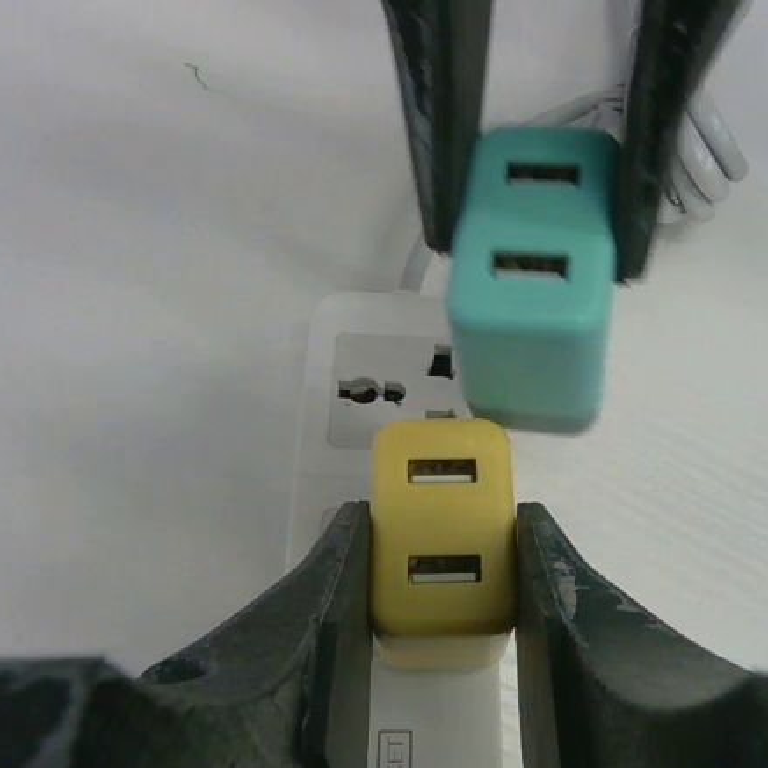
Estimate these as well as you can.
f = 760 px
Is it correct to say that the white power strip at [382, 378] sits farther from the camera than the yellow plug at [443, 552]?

yes

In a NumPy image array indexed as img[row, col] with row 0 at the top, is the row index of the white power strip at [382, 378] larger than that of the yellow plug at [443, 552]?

no

